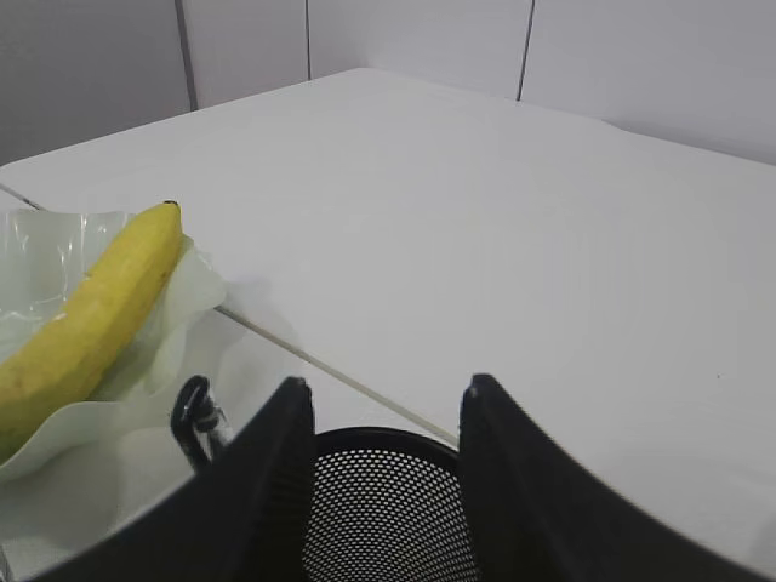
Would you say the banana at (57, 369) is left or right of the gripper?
left
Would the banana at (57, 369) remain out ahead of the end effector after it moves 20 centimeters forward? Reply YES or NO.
NO
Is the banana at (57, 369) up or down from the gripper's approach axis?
down
